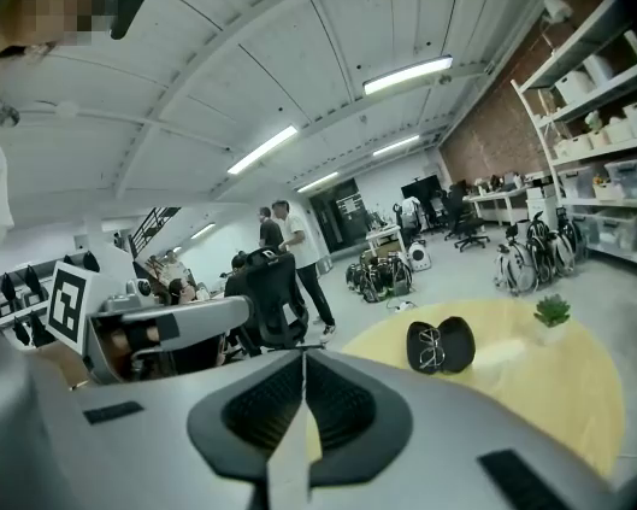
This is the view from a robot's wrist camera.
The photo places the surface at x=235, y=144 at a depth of 2.40 m.
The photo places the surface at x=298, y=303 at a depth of 1.52 m.
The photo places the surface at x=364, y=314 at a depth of 2.08 m.
